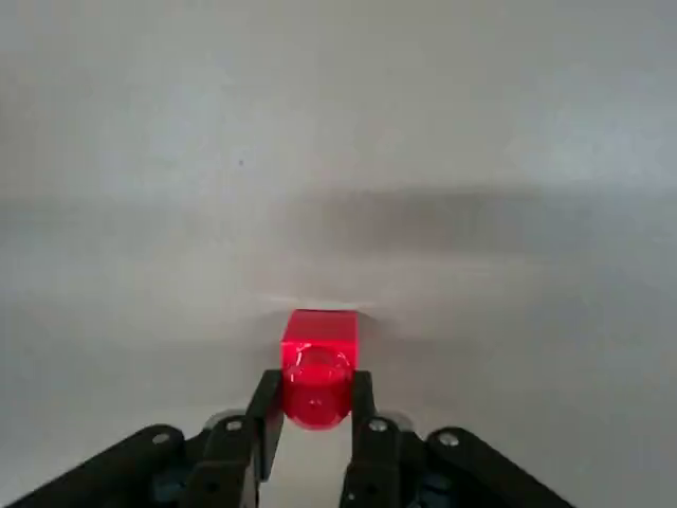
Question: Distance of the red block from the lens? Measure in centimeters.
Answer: I'd estimate 16.0 cm.

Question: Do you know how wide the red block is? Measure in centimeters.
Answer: roughly 2.7 cm

